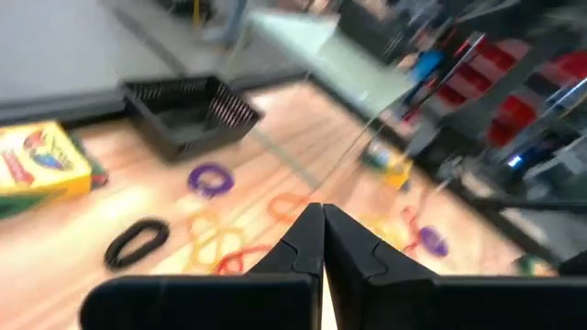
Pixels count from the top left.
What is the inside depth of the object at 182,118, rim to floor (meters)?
0.05 m.
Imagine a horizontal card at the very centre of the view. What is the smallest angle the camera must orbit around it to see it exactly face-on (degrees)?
55 deg.
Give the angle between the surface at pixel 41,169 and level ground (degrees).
3 deg.
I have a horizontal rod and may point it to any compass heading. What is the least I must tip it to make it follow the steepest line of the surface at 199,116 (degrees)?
0 deg.
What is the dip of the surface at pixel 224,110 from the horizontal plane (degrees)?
81 deg.
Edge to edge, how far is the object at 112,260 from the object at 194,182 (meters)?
0.06 m.
